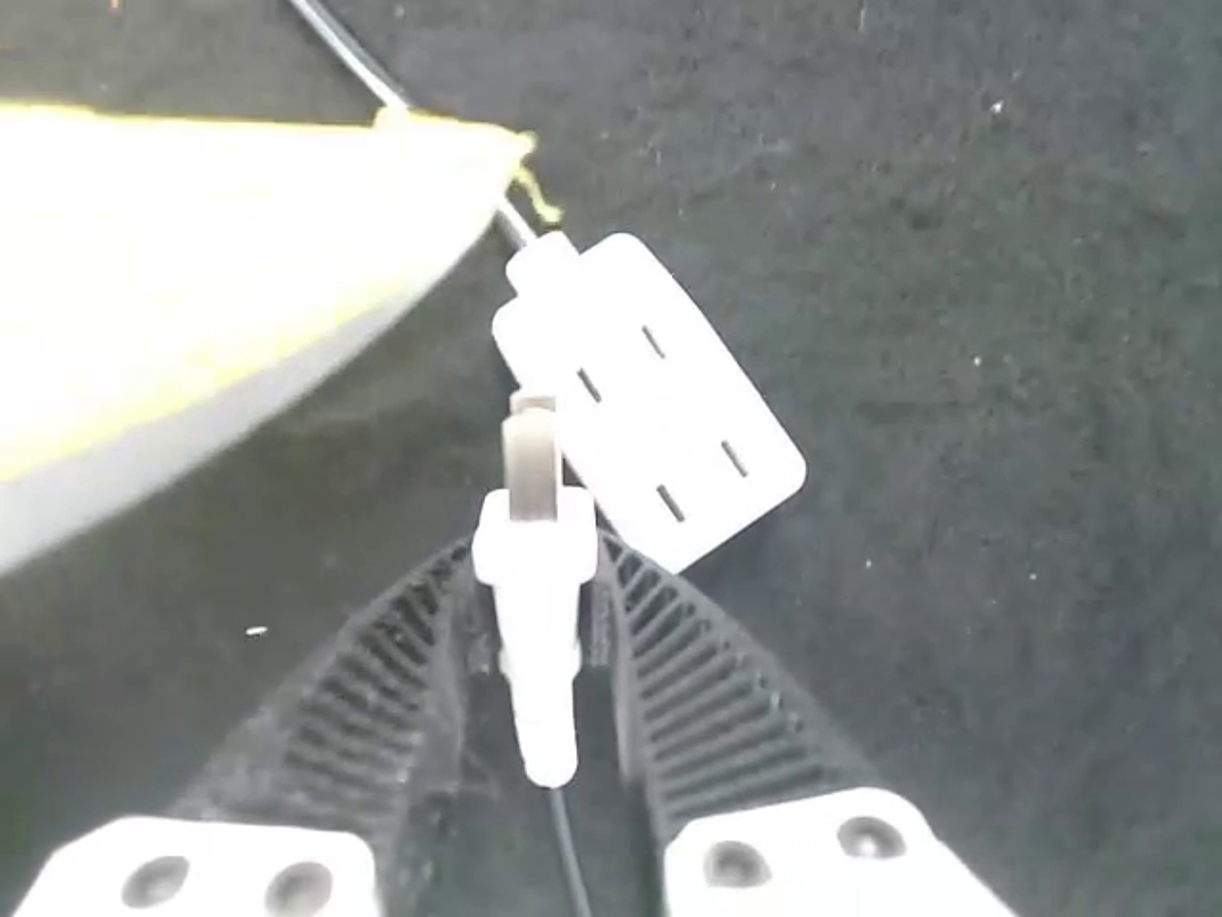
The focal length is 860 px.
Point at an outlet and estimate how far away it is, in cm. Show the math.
Location: (669, 430)
Edge pixels: (536, 244), (736, 532)
Size in the image = sqrt((736 - 536)^2 + (532 - 244)^2) = 351 px
Actual size ≈ 5.5 cm
Distance from the camera = focal length * actual size / size in the image = 860 * 5.5 / 351 = 13.5 cm
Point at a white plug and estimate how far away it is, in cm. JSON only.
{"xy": [537, 535], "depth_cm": 11.4}
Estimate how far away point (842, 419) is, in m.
0.15
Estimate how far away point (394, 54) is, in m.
0.15
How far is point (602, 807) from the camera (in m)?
0.15
